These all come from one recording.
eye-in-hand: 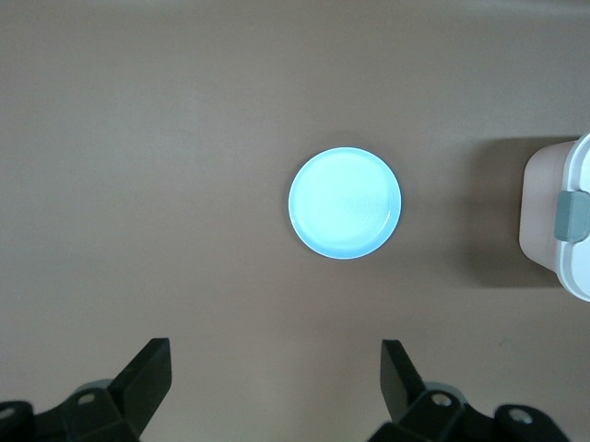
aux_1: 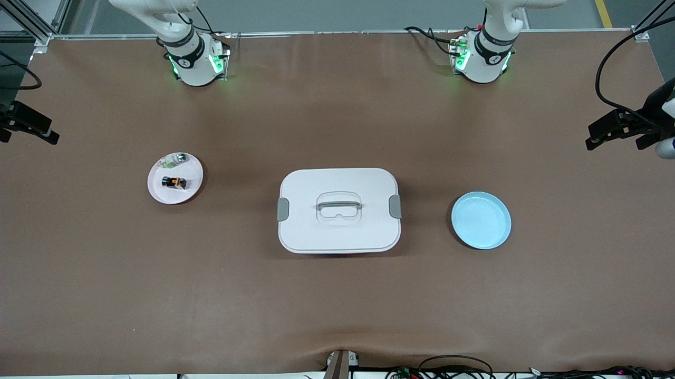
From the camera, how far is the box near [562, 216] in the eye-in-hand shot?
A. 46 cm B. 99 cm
A. 46 cm

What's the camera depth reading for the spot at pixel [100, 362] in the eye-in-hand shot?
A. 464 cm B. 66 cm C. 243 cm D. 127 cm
B. 66 cm

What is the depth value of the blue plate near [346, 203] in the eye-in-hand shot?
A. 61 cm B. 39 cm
A. 61 cm

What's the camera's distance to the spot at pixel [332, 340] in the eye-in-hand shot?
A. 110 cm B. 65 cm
B. 65 cm

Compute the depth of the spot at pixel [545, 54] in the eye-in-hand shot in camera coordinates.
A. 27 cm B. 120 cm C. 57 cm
C. 57 cm

